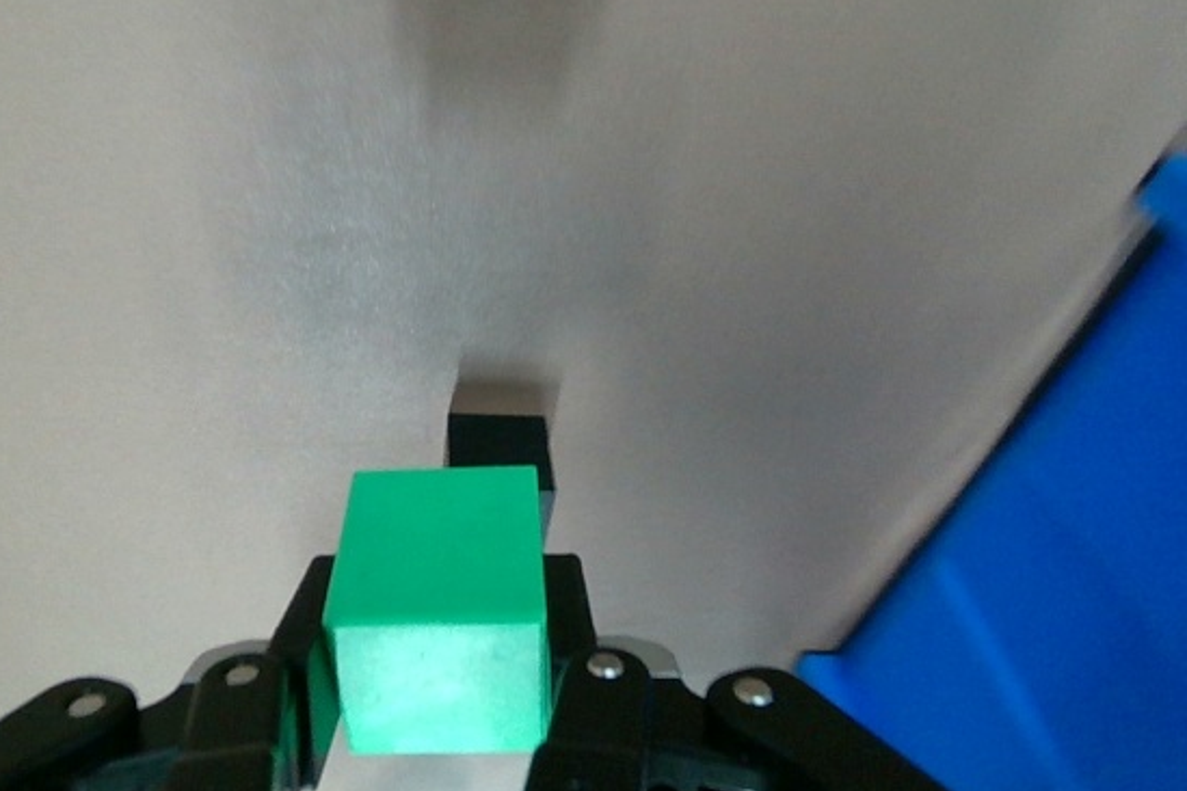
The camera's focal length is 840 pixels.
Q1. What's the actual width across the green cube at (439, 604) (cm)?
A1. 3.5 centimetres.

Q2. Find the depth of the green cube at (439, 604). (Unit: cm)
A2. 13.0 centimetres.

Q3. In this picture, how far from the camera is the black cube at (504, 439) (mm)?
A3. 285 millimetres.

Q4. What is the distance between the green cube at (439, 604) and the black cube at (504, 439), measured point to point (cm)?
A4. 15.5 centimetres.

